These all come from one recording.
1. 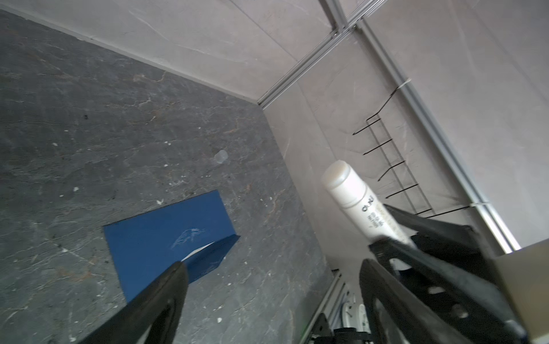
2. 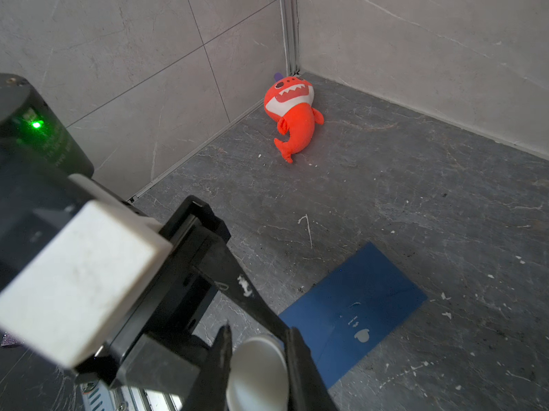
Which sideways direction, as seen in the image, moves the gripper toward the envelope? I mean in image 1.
left
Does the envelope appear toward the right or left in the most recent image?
right
